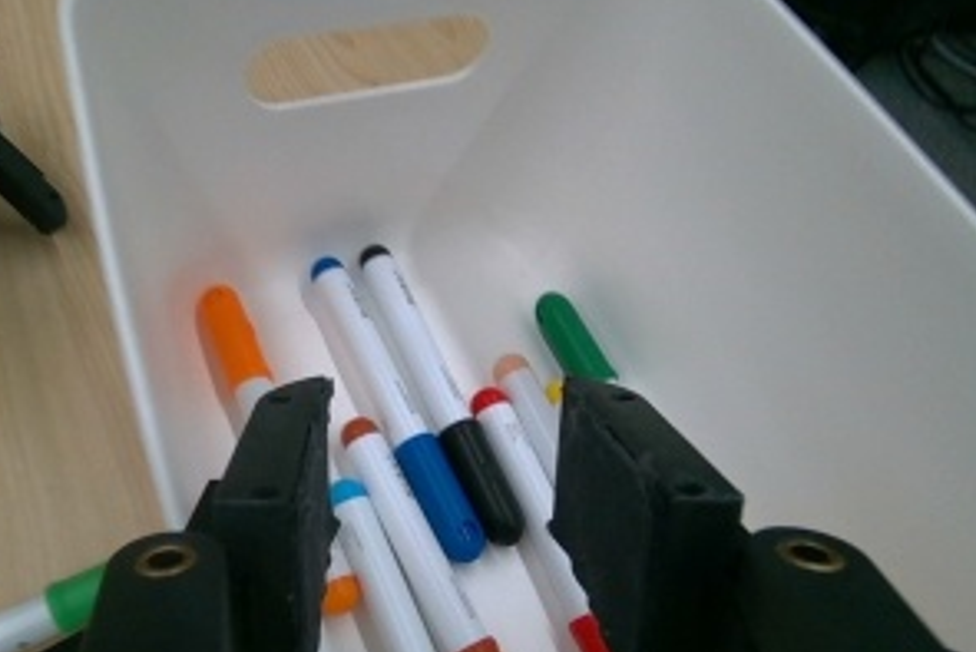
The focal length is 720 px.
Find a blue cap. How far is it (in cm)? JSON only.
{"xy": [431, 481], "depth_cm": 25.2}
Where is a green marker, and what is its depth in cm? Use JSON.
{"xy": [574, 349], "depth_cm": 28.4}
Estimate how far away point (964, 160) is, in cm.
139.3
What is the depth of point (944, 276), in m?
0.172
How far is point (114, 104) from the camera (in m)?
0.186
